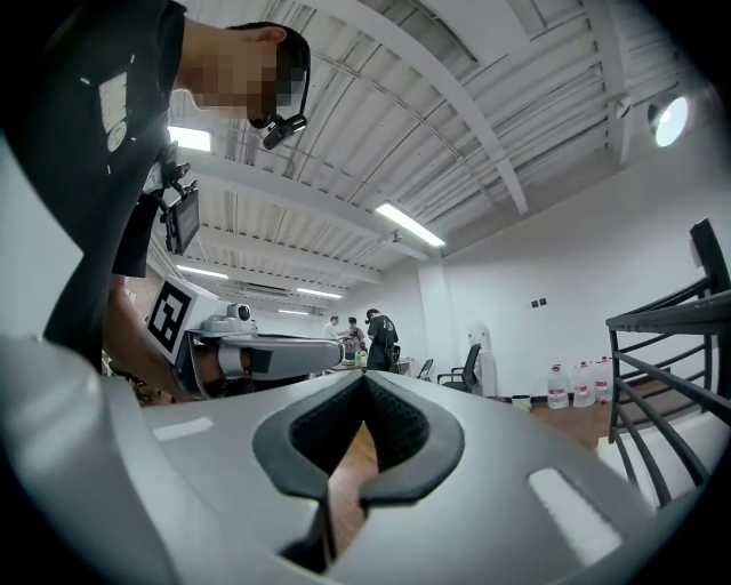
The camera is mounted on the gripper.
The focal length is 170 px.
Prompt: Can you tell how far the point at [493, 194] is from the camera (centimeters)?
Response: Approximately 191.9 centimeters.

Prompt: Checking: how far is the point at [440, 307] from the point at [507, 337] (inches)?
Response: Estimated: 44.0 inches.

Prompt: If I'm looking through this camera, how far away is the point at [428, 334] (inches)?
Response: 110.0 inches from the camera.

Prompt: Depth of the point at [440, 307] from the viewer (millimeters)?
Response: Roughly 2718 millimeters.

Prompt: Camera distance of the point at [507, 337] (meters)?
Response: The depth is 1.919 meters.

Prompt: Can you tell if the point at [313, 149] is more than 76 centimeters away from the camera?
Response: Yes.

